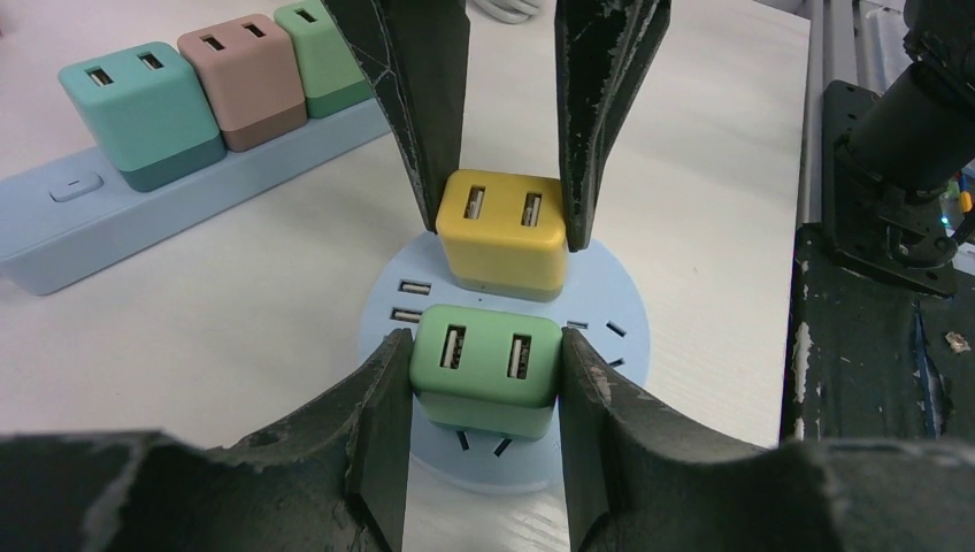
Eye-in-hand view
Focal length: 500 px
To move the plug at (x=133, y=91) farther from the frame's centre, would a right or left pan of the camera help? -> Right
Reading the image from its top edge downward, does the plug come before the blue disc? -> Yes
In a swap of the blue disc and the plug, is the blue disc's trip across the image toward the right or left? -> Left
